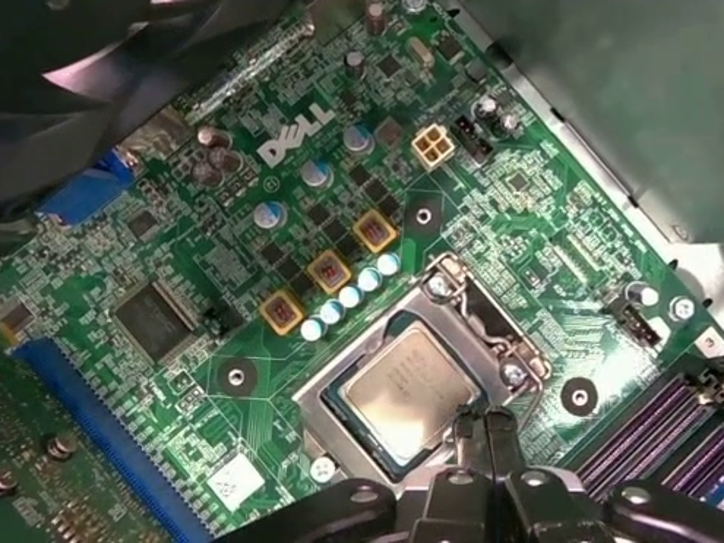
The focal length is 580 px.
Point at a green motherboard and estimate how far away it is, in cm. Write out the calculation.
Location: (174, 297)
Edges: (162, 472), (550, 132)
Span in the image = sqrt((550 - 162)^2 + (472 - 132)^2) = 516 px
True span: about 15.9 cm
Depth = focal length * true span / span in the image = 580 * 15.9 / 516 = 17.9 cm
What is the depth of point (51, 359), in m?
0.17
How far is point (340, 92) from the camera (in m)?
0.19
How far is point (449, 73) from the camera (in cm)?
18.9
